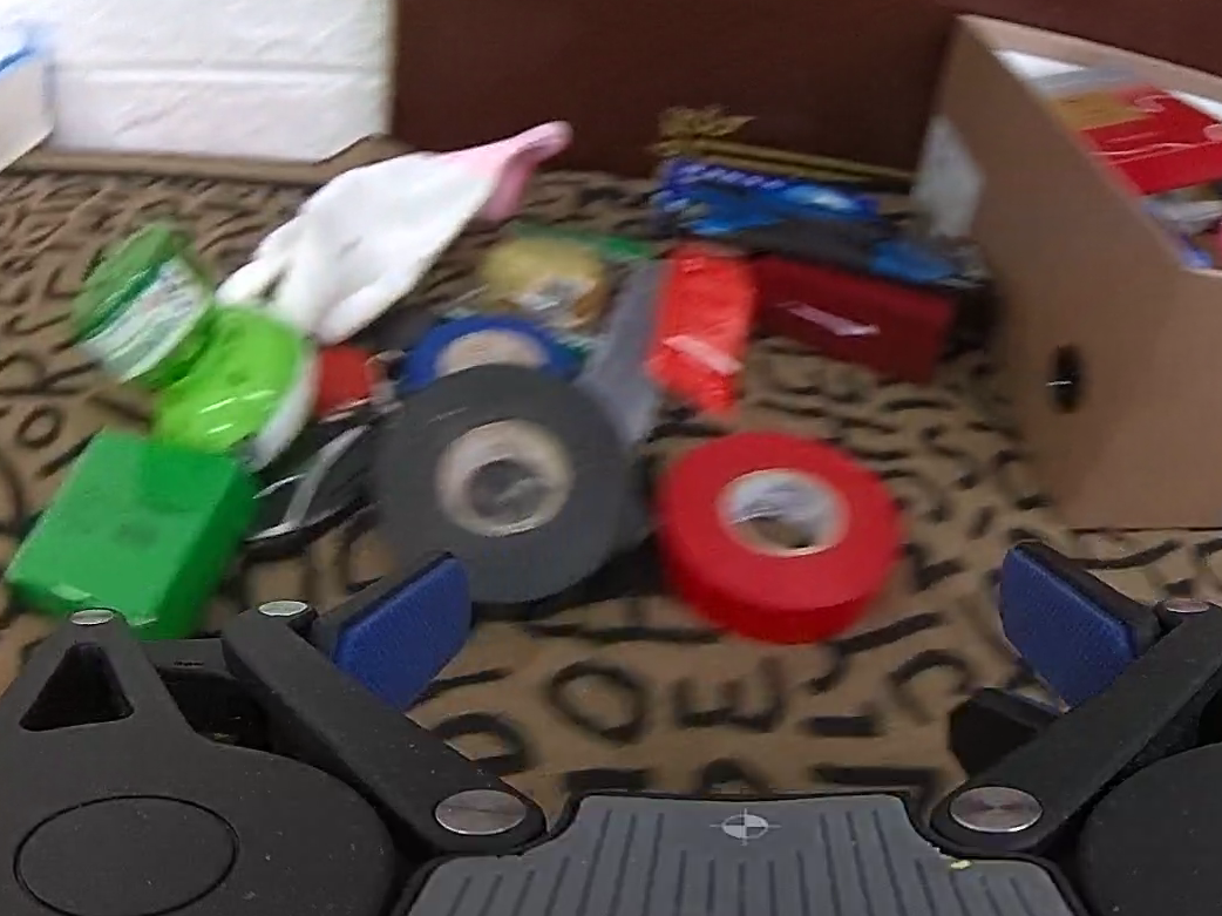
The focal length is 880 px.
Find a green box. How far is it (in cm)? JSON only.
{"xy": [127, 549], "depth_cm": 19.1}
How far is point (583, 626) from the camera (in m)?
0.240
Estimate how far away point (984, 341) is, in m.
0.400
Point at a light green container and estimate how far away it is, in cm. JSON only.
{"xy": [232, 378], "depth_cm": 23.6}
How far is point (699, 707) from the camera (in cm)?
22.6
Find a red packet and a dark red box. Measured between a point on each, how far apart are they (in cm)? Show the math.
Red packet: pixel (703, 307), depth: about 35.6 cm
Dark red box: pixel (854, 314), depth: about 36.2 cm
Offset across the image: about 6.2 cm
Depth offset = 36.2 - 35.6 = 0.6 cm
Total distance = sqrt(offset across the image^2 + depth offset^2) = sqrt(6.2^2 + 0.6^2) = 6.2 cm
